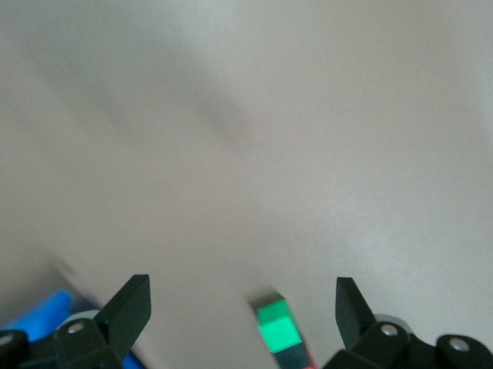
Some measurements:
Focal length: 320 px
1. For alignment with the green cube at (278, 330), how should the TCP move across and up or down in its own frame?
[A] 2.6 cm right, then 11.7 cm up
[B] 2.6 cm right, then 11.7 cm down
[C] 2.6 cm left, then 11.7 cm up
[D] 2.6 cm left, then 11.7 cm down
B
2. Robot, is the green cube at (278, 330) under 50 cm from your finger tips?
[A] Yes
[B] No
A
